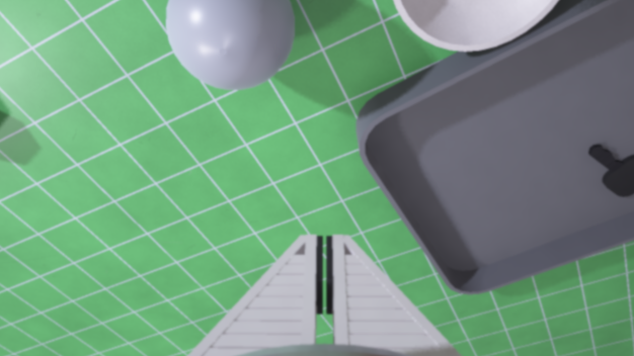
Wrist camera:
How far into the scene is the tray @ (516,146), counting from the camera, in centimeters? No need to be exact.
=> 28 cm
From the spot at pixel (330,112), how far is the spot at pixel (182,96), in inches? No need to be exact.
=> 3 in
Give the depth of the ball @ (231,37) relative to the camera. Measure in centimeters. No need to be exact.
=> 18 cm
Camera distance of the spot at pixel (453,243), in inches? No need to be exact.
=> 13 in
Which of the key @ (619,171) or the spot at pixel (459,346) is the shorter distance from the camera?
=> the key @ (619,171)
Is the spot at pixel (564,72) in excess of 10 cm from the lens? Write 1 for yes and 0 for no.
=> 1
